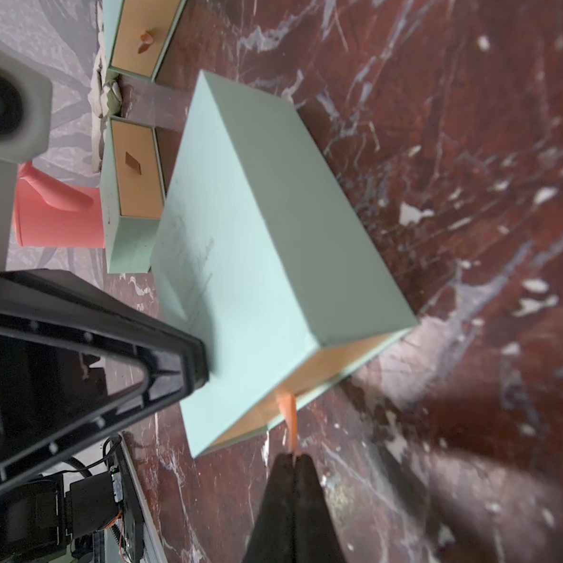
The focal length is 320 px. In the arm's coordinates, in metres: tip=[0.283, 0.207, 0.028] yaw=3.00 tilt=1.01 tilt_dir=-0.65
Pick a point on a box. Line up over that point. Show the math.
Box: pixel (131, 182)
Spot straight below the gripper: (344, 445)
Error right in the image ≈ -0.200 m
Error up in the image ≈ 0.117 m
Image right, in the arm's axes = (cos(yaw), sin(yaw)) = (cos(3.00), sin(3.00)) = (-0.990, 0.141)
Image up, in the arm's axes = (-sin(yaw), cos(yaw)) = (-0.141, -0.990)
Move = error right × image right + error up × image up = -0.200 × (-0.990, 0.141) + 0.117 × (-0.141, -0.990) = (0.182, -0.144) m
Goal = tip + move = (0.283, 0.207) + (0.182, -0.144) = (0.465, 0.063) m
Length of the move = √(0.182² + (-0.144)²) = 0.232 m
Already lined up (within 0.02 m)? 0.232 ≥ 0.02, so no
